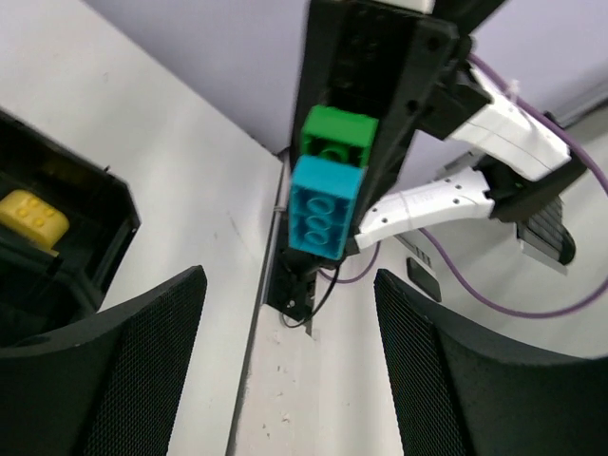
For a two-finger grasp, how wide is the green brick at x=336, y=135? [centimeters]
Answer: ~3.2 cm
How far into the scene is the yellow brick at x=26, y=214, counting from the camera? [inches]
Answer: ~13.9 in
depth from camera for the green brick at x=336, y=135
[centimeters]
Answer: ~16.8 cm
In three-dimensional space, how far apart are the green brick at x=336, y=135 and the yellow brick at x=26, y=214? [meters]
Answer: ~0.338 m
